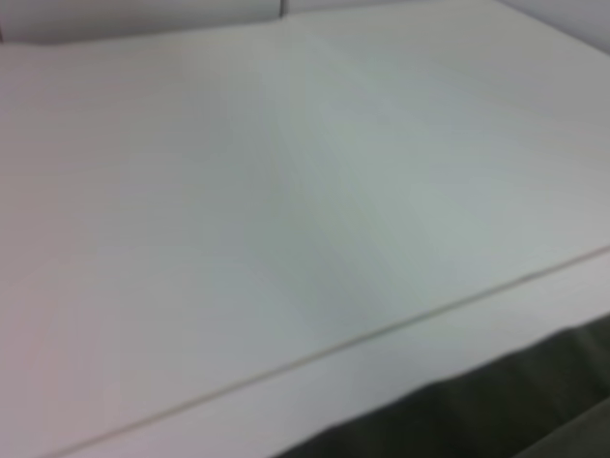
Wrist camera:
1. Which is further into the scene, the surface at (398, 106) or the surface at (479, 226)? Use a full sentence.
Comparing the surface at (398, 106) with the surface at (479, 226), the object at greater depth is the surface at (398, 106).
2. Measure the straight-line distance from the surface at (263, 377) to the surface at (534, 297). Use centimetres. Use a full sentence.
The Euclidean distance from the surface at (263, 377) to the surface at (534, 297) measures 22.1 centimeters.
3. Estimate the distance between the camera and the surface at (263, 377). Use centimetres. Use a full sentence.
Looking through the camera, the surface at (263, 377) is about 37.7 centimeters away.
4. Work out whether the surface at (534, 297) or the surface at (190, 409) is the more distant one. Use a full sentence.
Of the surface at (534, 297) and the surface at (190, 409), the camera is farther from the surface at (534, 297).
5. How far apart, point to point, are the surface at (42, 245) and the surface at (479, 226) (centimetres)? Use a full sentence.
The segment joining the surface at (42, 245) and the surface at (479, 226) has a length of 36.3 centimeters.
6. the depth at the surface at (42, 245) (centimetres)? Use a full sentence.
The camera is separated from the surface at (42, 245) by 45.9 centimeters.
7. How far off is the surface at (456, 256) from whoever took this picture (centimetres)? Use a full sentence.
The surface at (456, 256) appears at a camera distance of 48.8 centimeters.
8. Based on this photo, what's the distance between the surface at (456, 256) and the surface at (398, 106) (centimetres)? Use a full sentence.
Measured in 3D, the distance from the surface at (456, 256) to the surface at (398, 106) is 27.0 centimeters.
